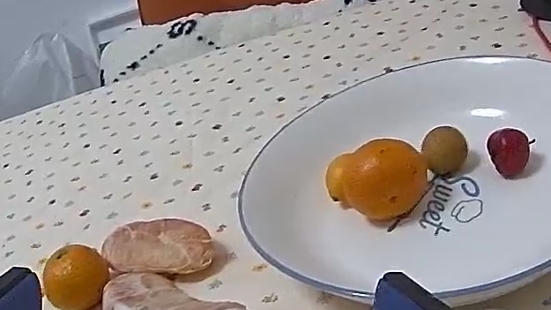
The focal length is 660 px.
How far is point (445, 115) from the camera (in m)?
0.382
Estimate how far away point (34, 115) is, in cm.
70.6
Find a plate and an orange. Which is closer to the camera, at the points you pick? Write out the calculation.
Plate: pixel (481, 234), depth ≈ 29.8 cm
Orange: pixel (75, 278), depth ≈ 35.3 cm
Depths: 29.8 < 35.3
Closer: plate
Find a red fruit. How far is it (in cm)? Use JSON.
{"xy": [505, 142], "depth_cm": 32.2}
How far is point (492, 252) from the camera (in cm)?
28.4
